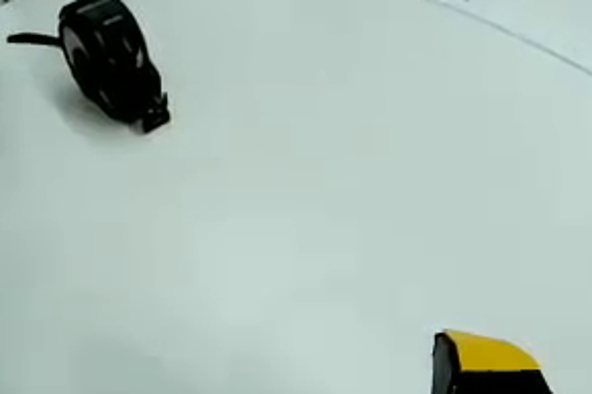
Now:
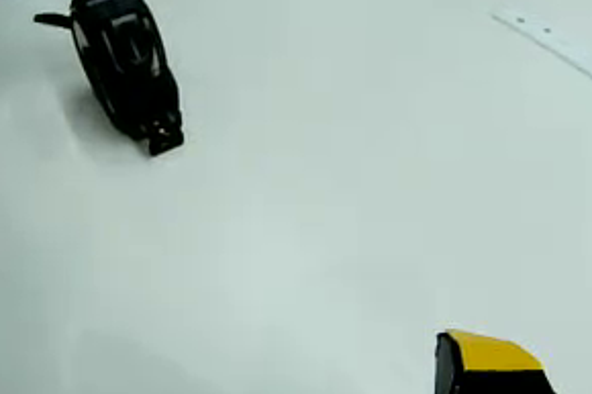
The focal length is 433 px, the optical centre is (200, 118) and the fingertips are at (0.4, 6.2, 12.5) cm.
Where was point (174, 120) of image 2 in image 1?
[160, 101]
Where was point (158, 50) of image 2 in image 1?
[141, 45]
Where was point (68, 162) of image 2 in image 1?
[71, 148]
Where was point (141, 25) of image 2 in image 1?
[128, 24]
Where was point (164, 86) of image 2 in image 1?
[147, 76]
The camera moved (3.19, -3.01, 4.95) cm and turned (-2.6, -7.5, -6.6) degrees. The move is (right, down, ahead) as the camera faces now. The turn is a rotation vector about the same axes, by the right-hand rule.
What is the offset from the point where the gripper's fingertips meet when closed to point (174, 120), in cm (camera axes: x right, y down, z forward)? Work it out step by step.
Same point in image 1: (160, 101)
Lens distortion: small
With the camera's turn undone = (160, 101) rotated by (2.6, 7.5, 6.6) degrees = (220, 80)
Disparity in x = 220 - 174 = 46 px
Pixels from centre = 220 - 200 = 20 px
Depth = (focal length × move right - pixels from centre × move ahead) / disparity = (433 × 3.19 - 20 × 4.95) / 46 = (1381.27 - 99) / 46 = 1282.27 / 46 = 27.9 cm
Right of the camera = (x - centre x) × depth / focal length = (174 - 200) × 27.9 / 433 = -1.7 cm
Down from the camera = (y - centre y) × depth / focal length = (120 - 118) × 27.9 / 433 = 0.1 cm
From the fingertips = (right, down, depth) - fingertips = (-1.7, 0.1, 27.9) - (0.4, 6.2, 12.5) = (-2.1, -6.1, 15.4) cm
Would the fingertips close on that exact spot? no
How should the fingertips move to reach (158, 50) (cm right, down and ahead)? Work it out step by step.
Same point in image 1: (141, 45)
Lens distortion: small
With the camera's turn undone = (141, 45) rotated by (2.6, 7.5, 6.6) degrees = (208, 22)
Disparity in x = 208 - 158 = 50 px
Pixels from centre = 208 - 200 = 8 px
Depth = (focal length × move right - pixels from centre × move ahead) / disparity = (433 × 3.19 - 8 × 4.95) / 50 = (1381.27 - 39.6) / 50 = 1341.67 / 50 = 26.8 cm
Right of the camera = (x - centre x) × depth / focal length = (158 - 200) × 26.8 / 433 = -2.6 cm
Down from the camera = (y - centre y) × depth / focal length = (50 - 118) × 26.8 / 433 = -4.2 cm
From the fingertips = (right, down, depth) - fingertips = (-2.6, -4.2, 26.8) - (0.4, 6.2, 12.5) = (-3.0, -10.4, 14.3) cm
Would the fingertips close on that exact spot? no
